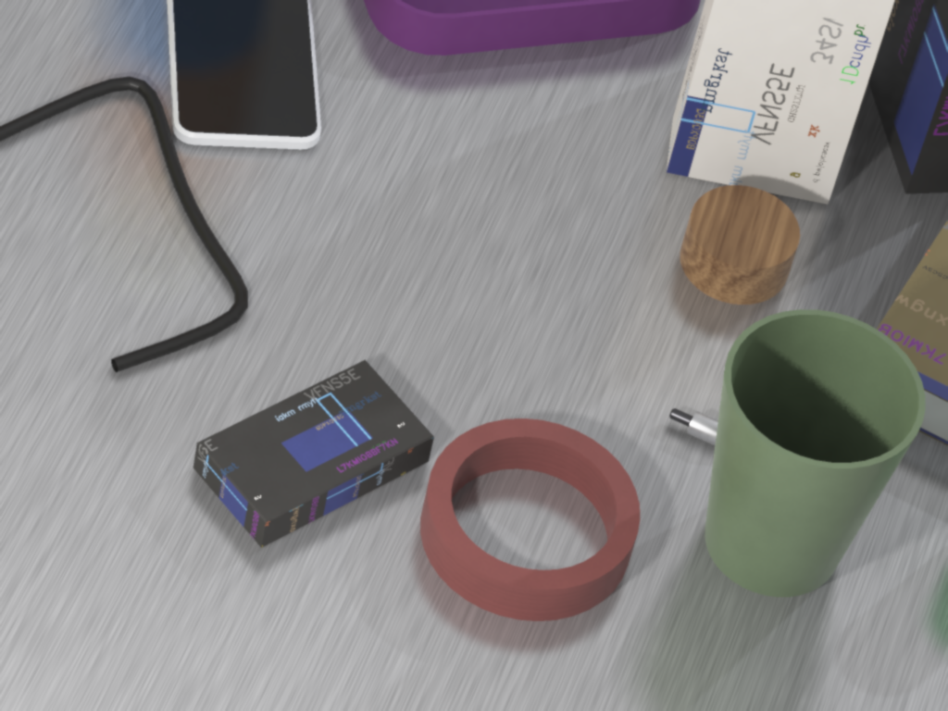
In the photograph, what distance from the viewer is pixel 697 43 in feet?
6.321

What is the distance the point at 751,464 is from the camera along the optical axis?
1.737 meters

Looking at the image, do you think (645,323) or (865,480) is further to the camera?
(645,323)

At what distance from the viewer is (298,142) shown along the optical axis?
6.351ft

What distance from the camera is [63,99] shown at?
193.0 cm

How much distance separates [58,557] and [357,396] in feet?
0.527

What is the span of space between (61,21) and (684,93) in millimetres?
312

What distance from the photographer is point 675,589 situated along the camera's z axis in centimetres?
180.2

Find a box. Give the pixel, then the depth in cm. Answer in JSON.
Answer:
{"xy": [313, 453], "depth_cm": 179.5}

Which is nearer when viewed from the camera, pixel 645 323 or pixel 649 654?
pixel 649 654

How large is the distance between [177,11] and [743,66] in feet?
0.947

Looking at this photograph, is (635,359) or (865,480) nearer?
(865,480)

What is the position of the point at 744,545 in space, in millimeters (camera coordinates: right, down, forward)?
(122, 86, 1784)

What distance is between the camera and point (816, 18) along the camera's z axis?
1.877m

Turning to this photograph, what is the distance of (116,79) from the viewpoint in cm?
194.4

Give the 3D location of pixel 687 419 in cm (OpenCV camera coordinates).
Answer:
(10.0, 3.0, 185.8)

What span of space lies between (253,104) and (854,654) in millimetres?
411

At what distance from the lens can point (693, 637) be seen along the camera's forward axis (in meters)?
1.786
